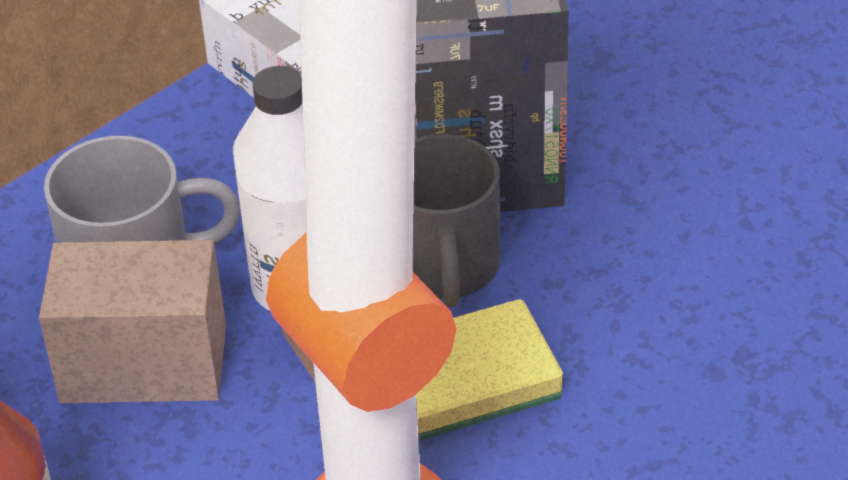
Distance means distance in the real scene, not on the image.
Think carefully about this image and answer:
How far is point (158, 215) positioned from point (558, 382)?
26.9 cm

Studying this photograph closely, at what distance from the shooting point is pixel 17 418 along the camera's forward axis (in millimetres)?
1091

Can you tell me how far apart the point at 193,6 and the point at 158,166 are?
0.641 meters

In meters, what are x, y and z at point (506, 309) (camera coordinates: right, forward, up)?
(0.052, 1.289, -0.043)

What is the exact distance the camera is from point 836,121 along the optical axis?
1438 millimetres

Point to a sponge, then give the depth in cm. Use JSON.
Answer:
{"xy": [489, 371], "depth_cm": 125.3}

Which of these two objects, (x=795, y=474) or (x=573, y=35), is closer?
(x=795, y=474)

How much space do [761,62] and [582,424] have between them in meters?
0.365

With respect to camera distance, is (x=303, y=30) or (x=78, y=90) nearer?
(x=303, y=30)

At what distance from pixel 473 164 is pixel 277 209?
14.6 cm

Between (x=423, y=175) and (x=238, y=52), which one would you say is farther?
(x=238, y=52)

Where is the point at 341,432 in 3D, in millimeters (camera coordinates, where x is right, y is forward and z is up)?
(-43, 1082, -101)

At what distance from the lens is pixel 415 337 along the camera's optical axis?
3.367ft

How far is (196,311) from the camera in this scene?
48.07 inches

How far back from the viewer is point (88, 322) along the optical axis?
122.5 centimetres

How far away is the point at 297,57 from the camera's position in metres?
1.409

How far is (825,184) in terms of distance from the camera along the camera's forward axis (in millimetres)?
1394

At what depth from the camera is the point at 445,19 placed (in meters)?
1.265
